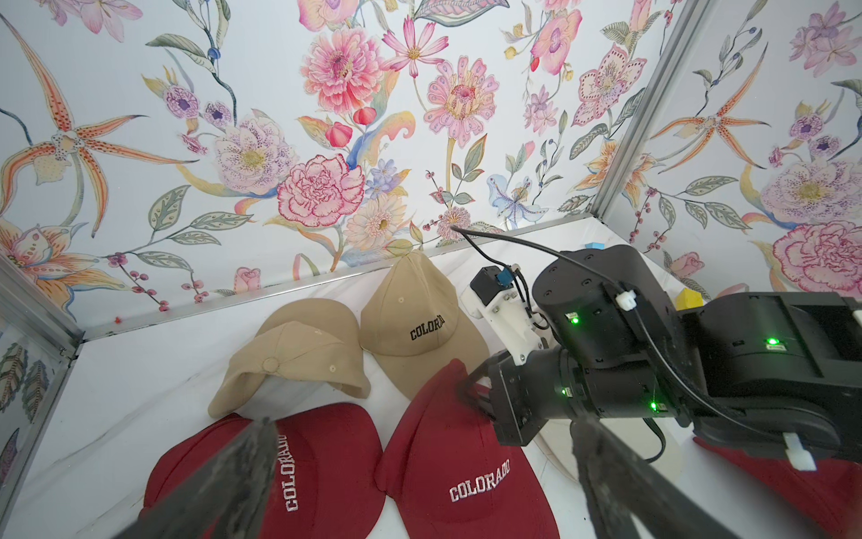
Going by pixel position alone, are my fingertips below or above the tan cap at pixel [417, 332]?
below
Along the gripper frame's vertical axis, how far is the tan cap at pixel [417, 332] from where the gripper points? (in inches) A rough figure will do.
down: 8
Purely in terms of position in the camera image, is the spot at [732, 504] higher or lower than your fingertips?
lower
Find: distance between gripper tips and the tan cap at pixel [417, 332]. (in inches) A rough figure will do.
15
